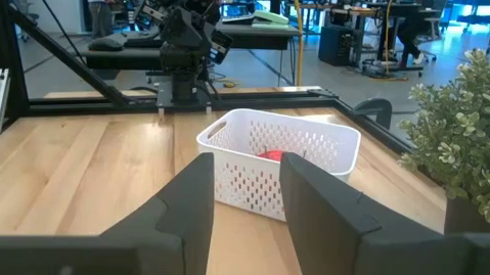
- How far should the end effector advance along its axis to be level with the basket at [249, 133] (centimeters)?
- 39.4 cm.
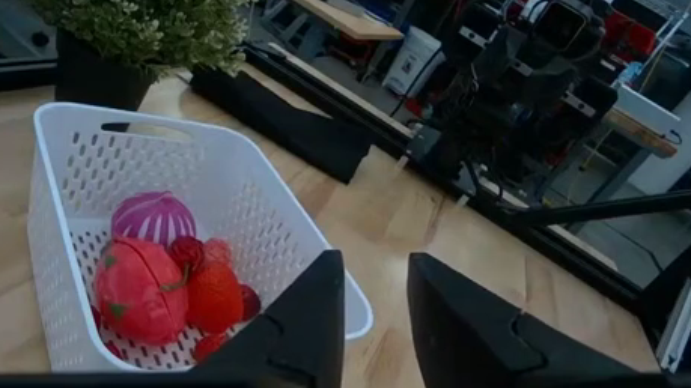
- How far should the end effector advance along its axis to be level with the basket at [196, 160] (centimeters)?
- 24.9 cm.
